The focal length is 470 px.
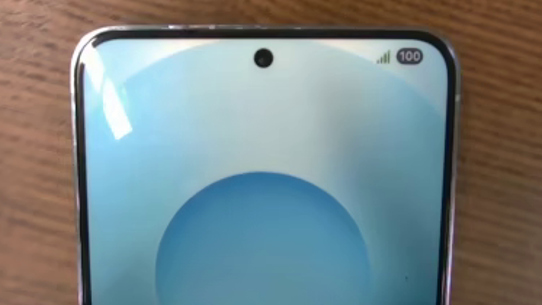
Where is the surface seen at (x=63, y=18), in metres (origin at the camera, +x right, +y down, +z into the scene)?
(-0.044, -0.029, 0.101)

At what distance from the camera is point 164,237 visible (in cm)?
8.6

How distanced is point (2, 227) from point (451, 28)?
107 mm

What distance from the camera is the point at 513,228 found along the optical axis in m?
0.104

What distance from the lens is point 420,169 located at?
88 millimetres

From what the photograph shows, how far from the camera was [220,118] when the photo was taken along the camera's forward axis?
0.281 ft

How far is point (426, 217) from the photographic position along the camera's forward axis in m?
0.089

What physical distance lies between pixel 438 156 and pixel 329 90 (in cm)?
2.4

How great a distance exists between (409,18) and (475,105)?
0.024 m

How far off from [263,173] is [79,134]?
3.4 centimetres

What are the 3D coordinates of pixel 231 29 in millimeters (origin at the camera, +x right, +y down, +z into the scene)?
(-7, -22, 87)

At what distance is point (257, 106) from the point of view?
86mm

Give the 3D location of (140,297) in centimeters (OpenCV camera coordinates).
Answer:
(-2.5, 2.7, 8.7)

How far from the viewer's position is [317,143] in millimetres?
87

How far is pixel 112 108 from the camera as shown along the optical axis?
85mm

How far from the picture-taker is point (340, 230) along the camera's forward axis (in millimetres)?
88
